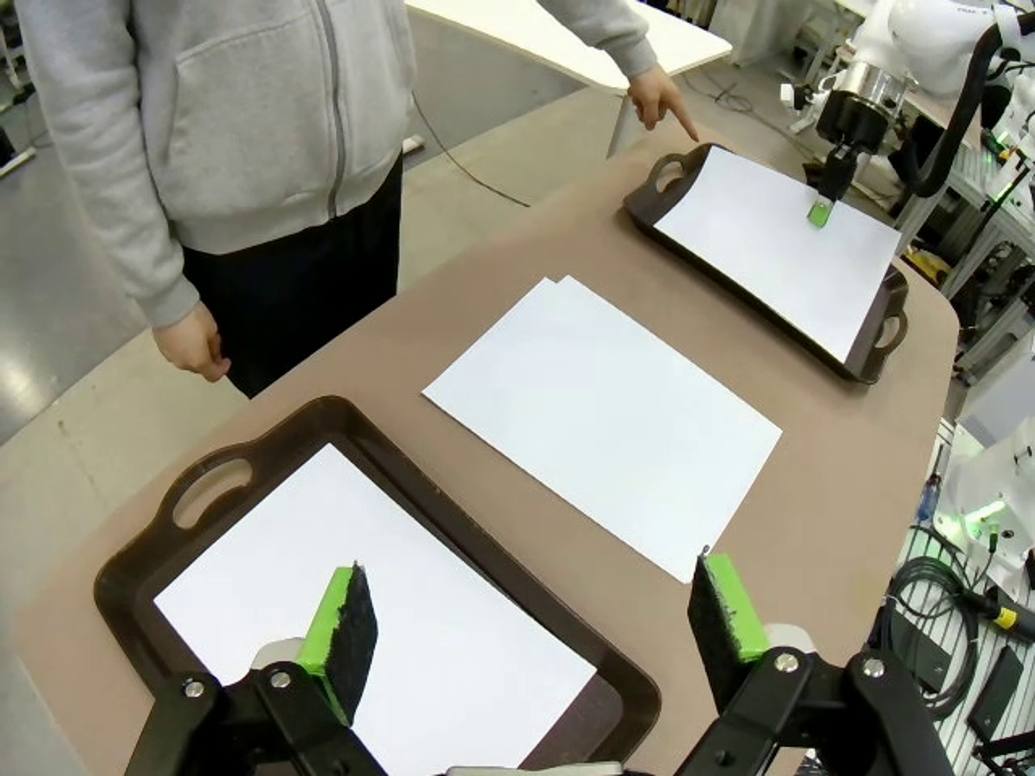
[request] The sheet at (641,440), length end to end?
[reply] 30.1 cm
